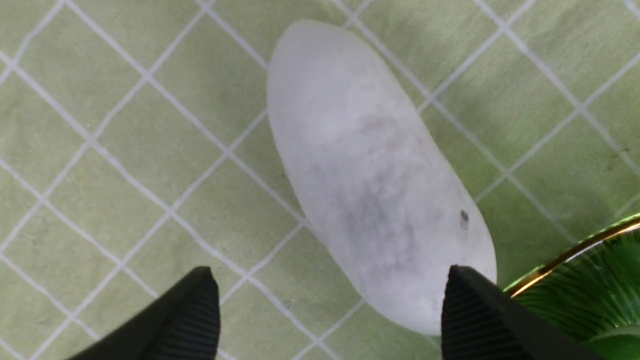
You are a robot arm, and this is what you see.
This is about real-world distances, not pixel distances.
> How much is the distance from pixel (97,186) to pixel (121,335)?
0.151 m
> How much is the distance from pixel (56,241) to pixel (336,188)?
0.150 m
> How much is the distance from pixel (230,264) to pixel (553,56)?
0.168 m
